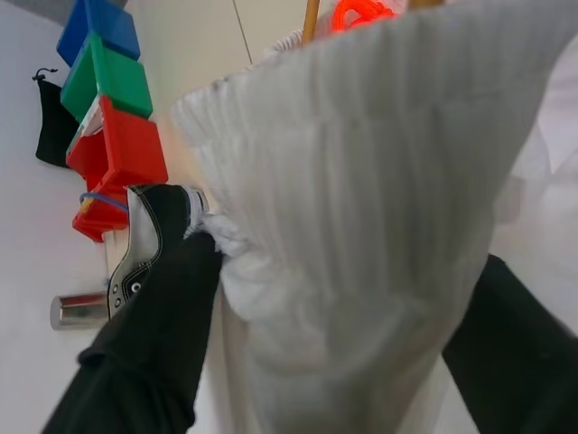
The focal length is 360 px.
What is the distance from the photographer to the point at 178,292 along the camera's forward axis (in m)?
0.068

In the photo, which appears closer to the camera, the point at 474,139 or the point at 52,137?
the point at 474,139

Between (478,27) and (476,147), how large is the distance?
0.068 feet

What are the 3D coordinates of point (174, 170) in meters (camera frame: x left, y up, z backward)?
(0.147, 0.061, -0.462)

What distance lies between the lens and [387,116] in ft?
0.212

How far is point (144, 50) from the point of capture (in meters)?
0.568

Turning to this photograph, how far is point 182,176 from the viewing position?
44.6cm

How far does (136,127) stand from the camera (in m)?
0.482

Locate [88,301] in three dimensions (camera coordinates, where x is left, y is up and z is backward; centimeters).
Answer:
(27.7, -11.6, -48.9)

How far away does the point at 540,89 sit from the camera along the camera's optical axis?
0.223ft

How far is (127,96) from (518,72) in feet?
1.757

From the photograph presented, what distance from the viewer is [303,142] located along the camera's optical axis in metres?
0.072

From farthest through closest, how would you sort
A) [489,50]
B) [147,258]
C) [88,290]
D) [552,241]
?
[88,290], [147,258], [552,241], [489,50]

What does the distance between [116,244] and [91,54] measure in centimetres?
29.0

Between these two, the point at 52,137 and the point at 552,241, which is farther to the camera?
the point at 52,137

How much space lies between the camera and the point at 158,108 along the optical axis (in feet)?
1.688

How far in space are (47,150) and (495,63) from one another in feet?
2.245

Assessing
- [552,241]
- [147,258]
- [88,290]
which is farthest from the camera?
[88,290]

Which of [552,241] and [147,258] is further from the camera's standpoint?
[147,258]

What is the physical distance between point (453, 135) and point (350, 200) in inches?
0.88

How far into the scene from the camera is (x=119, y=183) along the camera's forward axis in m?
0.432

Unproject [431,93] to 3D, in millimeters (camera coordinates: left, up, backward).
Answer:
(-25, 22, -63)
